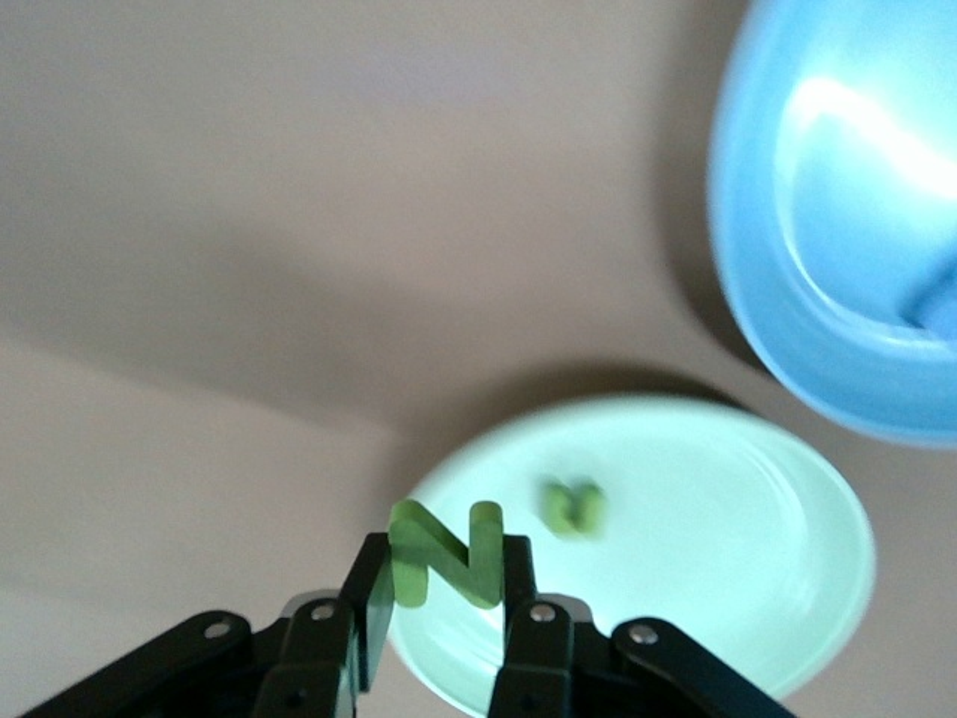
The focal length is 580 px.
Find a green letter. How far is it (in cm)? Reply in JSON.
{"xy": [446, 552], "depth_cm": 14.8}
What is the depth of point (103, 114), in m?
0.175
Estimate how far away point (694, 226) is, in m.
0.190
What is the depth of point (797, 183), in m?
0.178
